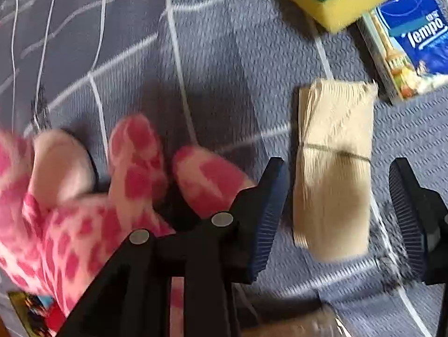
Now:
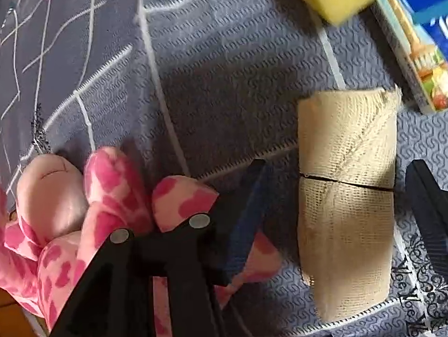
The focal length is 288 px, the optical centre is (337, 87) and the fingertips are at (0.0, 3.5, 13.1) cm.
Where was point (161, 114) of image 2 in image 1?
[180, 96]
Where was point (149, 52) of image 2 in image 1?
[174, 43]
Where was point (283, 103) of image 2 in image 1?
[285, 92]
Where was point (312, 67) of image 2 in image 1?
[308, 66]
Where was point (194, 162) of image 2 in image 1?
[204, 138]
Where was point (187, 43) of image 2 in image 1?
[204, 39]
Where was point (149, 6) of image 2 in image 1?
[176, 3]
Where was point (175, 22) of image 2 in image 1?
[196, 20]
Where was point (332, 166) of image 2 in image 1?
[324, 142]
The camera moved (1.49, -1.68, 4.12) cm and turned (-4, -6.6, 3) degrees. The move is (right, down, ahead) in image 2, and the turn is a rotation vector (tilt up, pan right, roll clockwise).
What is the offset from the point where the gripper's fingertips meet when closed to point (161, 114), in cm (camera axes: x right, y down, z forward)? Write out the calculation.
Same point in image 1: (180, 96)
Lens distortion: too large to triangulate
Estimated depth ≈ 14.0 cm
Right of the camera ≈ -9.9 cm
Down from the camera ≈ 1.5 cm
From the fingertips = (right, down, depth) - fingertips = (-9.9, 1.5, 14.0) - (0.0, 3.5, 13.1) = (-9.9, -2.0, 0.9) cm
Would the fingertips close on that exact spot? no
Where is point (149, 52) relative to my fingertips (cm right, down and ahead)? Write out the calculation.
Same point in image 1: (174, 43)
Lens distortion: too large to triangulate
Estimated depth ≈ 13.6 cm
Right of the camera ≈ -10.6 cm
Down from the camera ≈ -2.0 cm
From the fingertips = (right, down, depth) - fingertips = (-10.6, -2.0, 13.6) - (0.0, 3.5, 13.1) = (-10.6, -5.5, 0.5) cm
Would the fingertips close on that exact spot? no
